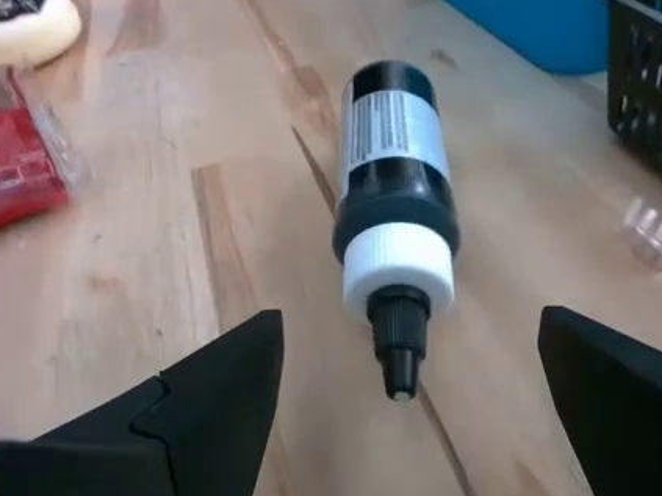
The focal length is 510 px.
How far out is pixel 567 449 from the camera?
110mm

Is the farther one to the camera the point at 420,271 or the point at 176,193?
the point at 176,193

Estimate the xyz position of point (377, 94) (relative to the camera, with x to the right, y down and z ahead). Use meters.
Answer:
(0.015, -0.049, 0.160)

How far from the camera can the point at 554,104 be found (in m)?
0.209

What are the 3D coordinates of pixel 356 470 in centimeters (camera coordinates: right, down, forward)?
(0.6, 5.0, 11.4)

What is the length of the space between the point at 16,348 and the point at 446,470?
122mm

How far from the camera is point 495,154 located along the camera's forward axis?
0.619 feet

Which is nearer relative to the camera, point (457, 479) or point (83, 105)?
point (457, 479)

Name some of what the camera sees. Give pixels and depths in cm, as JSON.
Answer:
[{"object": "black bottle", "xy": [395, 177], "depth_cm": 13.0}]

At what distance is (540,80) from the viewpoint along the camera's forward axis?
0.223m

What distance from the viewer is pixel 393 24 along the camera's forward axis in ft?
0.924

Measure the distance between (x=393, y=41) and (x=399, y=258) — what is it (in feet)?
0.619

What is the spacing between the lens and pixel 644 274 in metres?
0.141

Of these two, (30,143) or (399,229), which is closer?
(399,229)

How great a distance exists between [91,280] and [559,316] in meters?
0.138

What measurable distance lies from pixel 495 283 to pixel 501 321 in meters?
0.014

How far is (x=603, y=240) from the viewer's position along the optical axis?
0.152 meters

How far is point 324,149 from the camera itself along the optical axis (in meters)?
0.203
